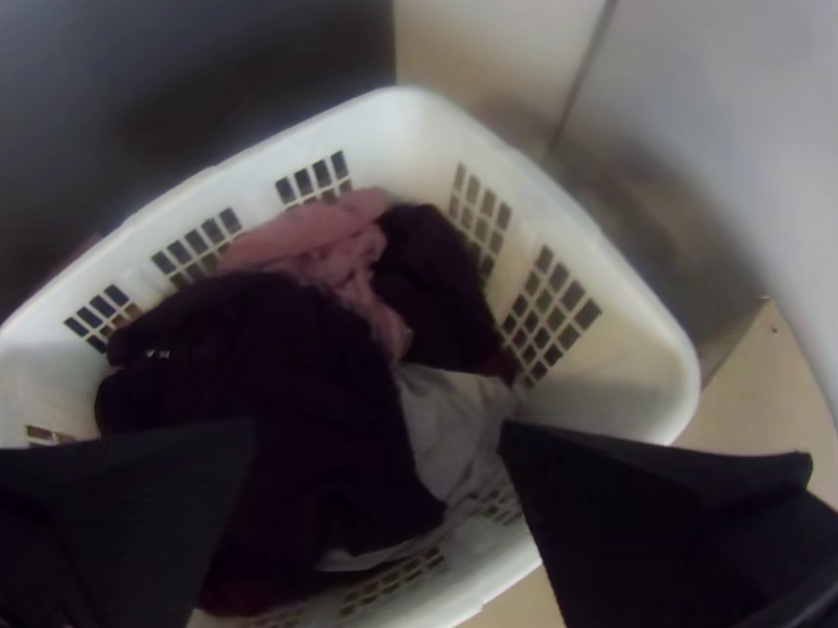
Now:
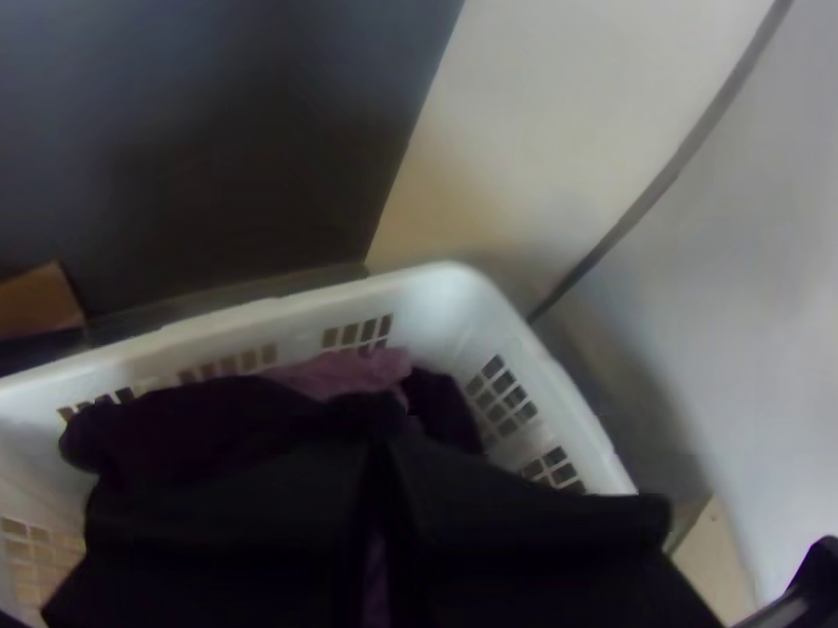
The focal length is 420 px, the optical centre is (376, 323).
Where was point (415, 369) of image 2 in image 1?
[395, 206]
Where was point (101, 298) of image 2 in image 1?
hidden
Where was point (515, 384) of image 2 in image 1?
[482, 187]
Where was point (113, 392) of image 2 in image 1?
[103, 293]
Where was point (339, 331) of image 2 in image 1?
[290, 180]
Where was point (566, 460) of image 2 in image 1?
[555, 260]
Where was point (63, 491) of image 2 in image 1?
[90, 400]
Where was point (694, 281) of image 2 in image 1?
[687, 55]
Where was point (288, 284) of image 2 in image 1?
hidden
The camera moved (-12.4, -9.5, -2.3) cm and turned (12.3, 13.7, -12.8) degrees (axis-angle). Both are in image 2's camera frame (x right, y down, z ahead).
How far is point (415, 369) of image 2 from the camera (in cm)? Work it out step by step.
Same point in image 1: (395, 206)
Lens distortion: small
With the camera's turn undone = (395, 206) rotated by (-12.3, -13.7, 12.8) degrees = (310, 294)
Shift in x = 310 - 415 = -105 px
Pixels from centre = 310 - 376 = -66 px
Depth = (focal length × move right - pixels from centre × move ahead) / shift = (420 × (-12.4) - (-66) × (-2.3)) / (-105) = (-5208 - 151.8) / (-105) = -5359.8 / (-105) = 51.0 cm
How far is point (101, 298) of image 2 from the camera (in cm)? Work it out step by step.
Same point in image 1: hidden, so can't triangulate
Estimated depth ≈ 103.3 cm
